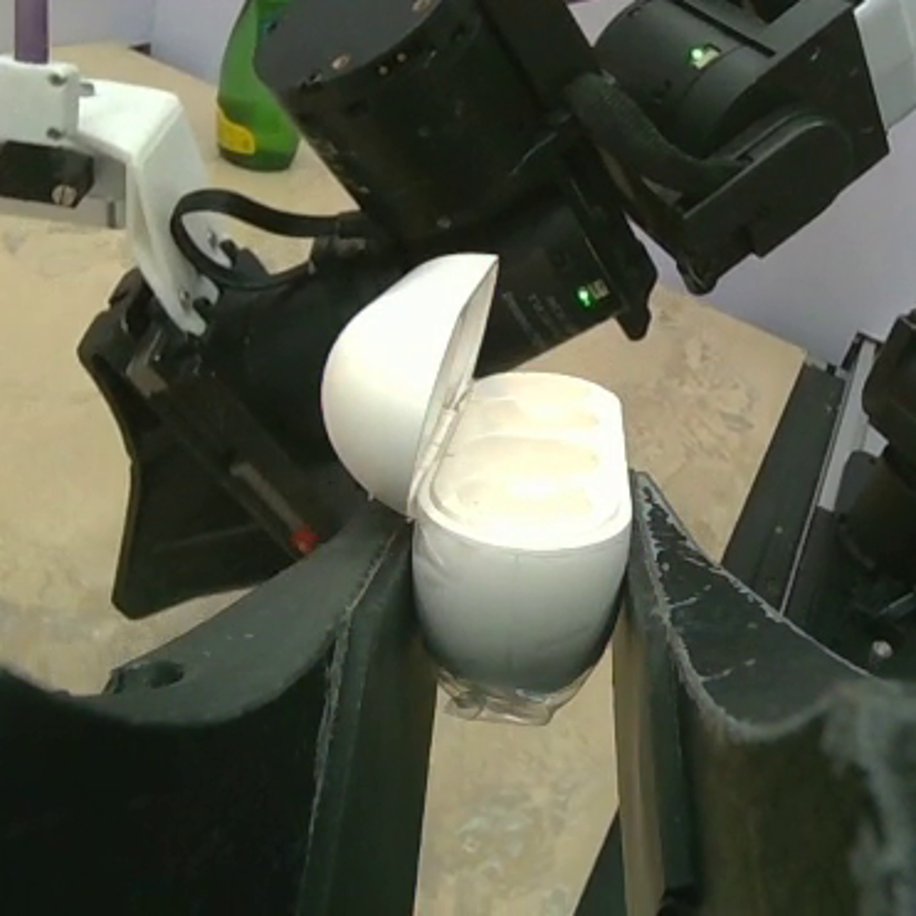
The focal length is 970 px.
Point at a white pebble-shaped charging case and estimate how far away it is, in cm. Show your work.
Location: (502, 465)
Opposite edges: (404, 276), (592, 666)
Apparent span = √((592 − 404)² + (666 − 276)²) = 433 px
Physical span ≈ 5.3 cm
Distance = focal length × physical span / apparent span = 970 × 5.3 / 433 = 11.9 cm
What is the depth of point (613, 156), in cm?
24.6
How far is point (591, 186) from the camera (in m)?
0.260
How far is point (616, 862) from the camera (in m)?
0.346
